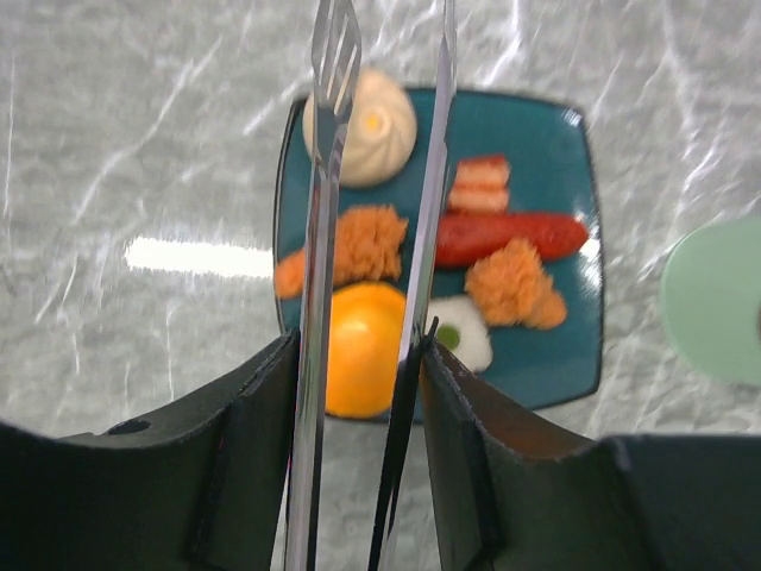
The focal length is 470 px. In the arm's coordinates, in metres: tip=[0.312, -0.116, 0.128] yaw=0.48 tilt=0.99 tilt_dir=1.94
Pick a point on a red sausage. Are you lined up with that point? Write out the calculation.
Red sausage: at (469, 237)
Going straight down, the gripper lands at: (339, 340)
Offset right in the picture ≈ 0.064 m
Offset up in the picture ≈ 0.054 m
Picture right, in the arm's axes = (cos(yaw), sin(yaw)) = (cos(0.48), sin(0.48)) = (0.887, 0.462)
Picture up, in the arm's axes = (-sin(yaw), cos(yaw)) = (-0.462, 0.887)
Move = offset right × picture right + offset up × picture up = 0.064 × (0.887, 0.462) + 0.054 × (-0.462, 0.887) = (0.032, 0.077) m
Target = tip + move = (0.312, -0.116) + (0.032, 0.077) = (0.344, -0.039) m
Distance to move = √(0.032² + 0.077²) = 0.083 m
Lined up (within 0.02 m)? 0.083 ≥ 0.02, so no
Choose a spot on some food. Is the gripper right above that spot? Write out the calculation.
Food: at (382, 136)
Going straight down, the gripper lands at: (339, 340)
Offset right in the picture ≈ 0.018 m
Offset up in the picture ≈ 0.099 m
Picture right, in the arm's axes = (cos(yaw), sin(yaw)) = (cos(0.48), sin(0.48)) = (0.887, 0.462)
Picture up, in the arm's axes = (-sin(yaw), cos(yaw)) = (-0.462, 0.887)
Move = offset right × picture right + offset up × picture up = 0.018 × (0.887, 0.462) + 0.099 × (-0.462, 0.887) = (-0.030, 0.096) m
Target = tip + move = (0.312, -0.116) + (-0.030, 0.096) = (0.282, -0.020) m
Distance to move = √((-0.030)² + 0.096²) = 0.101 m
Lined up (within 0.02 m)? 0.101 ≥ 0.02, so no
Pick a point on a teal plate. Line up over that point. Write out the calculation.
Teal plate: at (542, 369)
Going straight down, the gripper lands at: (339, 340)
Offset right in the picture ≈ 0.117 m
Offset up in the picture ≈ -0.015 m
Picture right, in the arm's axes = (cos(yaw), sin(yaw)) = (cos(0.48), sin(0.48)) = (0.887, 0.462)
Picture up, in the arm's axes = (-sin(yaw), cos(yaw)) = (-0.462, 0.887)
Move = offset right × picture right + offset up × picture up = 0.117 × (0.887, 0.462) + (-0.015) × (-0.462, 0.887) = (0.111, 0.041) m
Target = tip + move = (0.312, -0.116) + (0.111, 0.041) = (0.423, -0.075) m
Distance to move = √(0.111² + 0.041²) = 0.118 m
Lined up already (within 0.02 m)? 0.118 ≥ 0.02, so no
